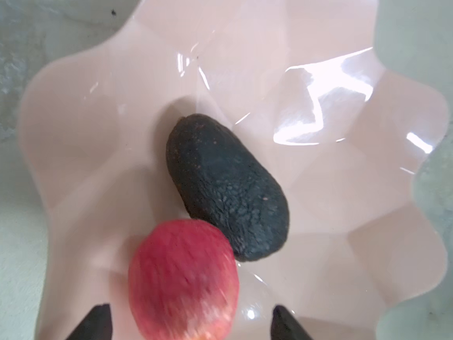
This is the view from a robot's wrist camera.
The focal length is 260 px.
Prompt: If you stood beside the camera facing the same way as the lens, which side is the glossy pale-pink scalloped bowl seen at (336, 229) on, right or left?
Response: Right

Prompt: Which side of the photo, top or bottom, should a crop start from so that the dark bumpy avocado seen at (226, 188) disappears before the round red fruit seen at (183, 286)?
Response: Top

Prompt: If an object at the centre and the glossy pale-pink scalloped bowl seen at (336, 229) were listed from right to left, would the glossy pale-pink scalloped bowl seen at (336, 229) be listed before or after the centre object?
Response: Before

